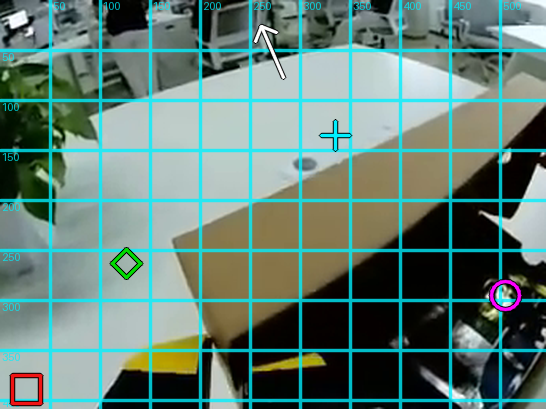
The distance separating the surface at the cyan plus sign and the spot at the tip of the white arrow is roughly 238.4 cm.
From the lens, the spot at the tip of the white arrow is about 256.9 cm away.
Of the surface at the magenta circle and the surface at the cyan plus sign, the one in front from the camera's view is the surface at the magenta circle.
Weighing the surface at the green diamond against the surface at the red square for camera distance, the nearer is the surface at the red square.
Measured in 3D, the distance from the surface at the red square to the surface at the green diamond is 21.8 cm.
